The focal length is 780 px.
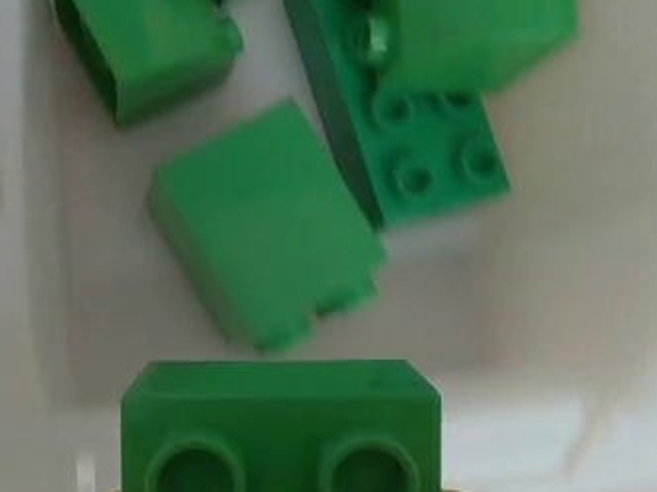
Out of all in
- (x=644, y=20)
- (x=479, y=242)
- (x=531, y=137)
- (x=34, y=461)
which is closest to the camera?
(x=34, y=461)

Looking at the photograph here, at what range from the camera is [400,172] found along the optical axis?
0.552ft

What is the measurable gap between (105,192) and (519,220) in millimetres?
93

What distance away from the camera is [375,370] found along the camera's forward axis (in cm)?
8.6

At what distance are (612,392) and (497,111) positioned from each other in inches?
2.68

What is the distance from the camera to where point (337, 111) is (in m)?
0.175

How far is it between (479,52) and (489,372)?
77 mm

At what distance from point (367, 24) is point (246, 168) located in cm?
4.1

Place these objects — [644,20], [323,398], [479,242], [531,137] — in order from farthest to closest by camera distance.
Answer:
1. [479,242]
2. [531,137]
3. [644,20]
4. [323,398]

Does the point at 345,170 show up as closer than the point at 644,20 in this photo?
No

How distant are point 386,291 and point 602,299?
5.1 cm

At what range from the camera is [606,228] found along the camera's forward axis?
150mm

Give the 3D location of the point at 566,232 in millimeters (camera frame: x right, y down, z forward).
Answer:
(48, -3, 161)

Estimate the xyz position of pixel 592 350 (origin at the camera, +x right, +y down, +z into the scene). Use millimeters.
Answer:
(51, 20, 156)

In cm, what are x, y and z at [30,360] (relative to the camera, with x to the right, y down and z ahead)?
(-3.9, 1.5, 9.8)

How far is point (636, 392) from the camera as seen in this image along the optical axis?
0.476 ft

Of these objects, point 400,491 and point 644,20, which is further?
point 644,20

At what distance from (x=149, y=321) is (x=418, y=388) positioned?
0.338ft

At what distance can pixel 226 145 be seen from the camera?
15.1 cm

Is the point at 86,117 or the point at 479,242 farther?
the point at 479,242

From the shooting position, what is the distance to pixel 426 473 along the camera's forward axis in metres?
0.077

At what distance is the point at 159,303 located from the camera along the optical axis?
17.1 cm

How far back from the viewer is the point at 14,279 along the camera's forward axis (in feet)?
0.311
